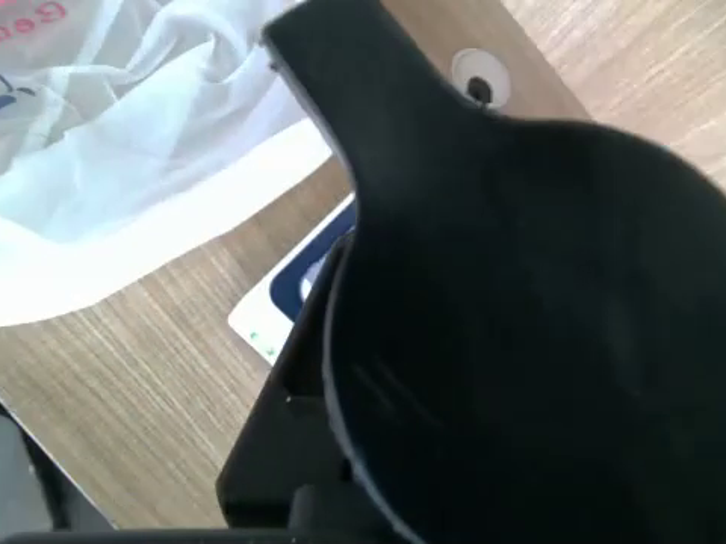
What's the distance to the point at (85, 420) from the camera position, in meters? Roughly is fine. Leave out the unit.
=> 0.25
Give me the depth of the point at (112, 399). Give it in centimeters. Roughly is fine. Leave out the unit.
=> 26
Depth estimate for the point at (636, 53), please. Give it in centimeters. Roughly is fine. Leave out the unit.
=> 38
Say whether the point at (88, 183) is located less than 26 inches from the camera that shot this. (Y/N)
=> Y
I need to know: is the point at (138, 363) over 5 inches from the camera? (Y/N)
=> Y
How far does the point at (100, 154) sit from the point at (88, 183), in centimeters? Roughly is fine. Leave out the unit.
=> 2
